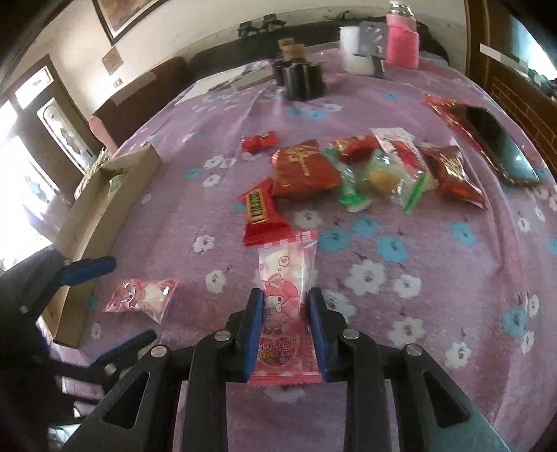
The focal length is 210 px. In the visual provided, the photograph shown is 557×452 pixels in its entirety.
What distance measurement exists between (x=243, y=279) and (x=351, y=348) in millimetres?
95

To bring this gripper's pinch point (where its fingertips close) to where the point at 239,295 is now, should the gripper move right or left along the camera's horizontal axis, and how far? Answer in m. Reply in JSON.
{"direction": "left", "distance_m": 0.031}

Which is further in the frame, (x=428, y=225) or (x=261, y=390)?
(x=428, y=225)

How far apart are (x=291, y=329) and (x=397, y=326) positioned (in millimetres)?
62

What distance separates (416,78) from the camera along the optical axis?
0.260 m

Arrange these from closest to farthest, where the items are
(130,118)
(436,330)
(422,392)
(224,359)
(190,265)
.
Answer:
(422,392)
(224,359)
(436,330)
(190,265)
(130,118)

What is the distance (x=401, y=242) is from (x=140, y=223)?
0.264m

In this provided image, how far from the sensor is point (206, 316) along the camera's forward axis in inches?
5.38

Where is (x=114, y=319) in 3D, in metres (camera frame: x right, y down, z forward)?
(-0.168, 0.079, 0.151)

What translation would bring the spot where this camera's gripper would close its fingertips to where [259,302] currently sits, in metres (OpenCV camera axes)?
(-0.014, -0.004, -0.025)

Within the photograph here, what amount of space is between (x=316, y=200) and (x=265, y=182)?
44 mm

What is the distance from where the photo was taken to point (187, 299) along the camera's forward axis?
0.483 ft

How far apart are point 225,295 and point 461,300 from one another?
162 millimetres

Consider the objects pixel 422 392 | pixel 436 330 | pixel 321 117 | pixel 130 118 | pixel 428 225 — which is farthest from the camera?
pixel 130 118

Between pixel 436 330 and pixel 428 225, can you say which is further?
pixel 428 225

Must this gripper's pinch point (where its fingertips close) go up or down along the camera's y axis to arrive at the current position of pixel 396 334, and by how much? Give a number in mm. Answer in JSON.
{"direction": "down", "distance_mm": 19}

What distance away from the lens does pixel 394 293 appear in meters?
0.116

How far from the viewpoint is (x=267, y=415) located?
0.093 m

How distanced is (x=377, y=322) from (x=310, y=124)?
0.219 m

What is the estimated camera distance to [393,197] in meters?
0.147

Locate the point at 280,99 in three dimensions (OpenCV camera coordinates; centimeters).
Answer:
(-0.5, -21.1, 27.5)

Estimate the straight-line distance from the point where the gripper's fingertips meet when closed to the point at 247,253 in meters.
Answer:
0.047

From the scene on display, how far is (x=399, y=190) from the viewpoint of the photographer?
14.0 centimetres

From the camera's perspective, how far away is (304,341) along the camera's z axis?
10.3 centimetres

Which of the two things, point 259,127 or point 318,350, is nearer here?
point 318,350

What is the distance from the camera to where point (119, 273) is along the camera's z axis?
18.0cm

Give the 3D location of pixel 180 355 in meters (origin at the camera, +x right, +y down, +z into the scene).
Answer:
(-0.040, 0.046, 0.068)
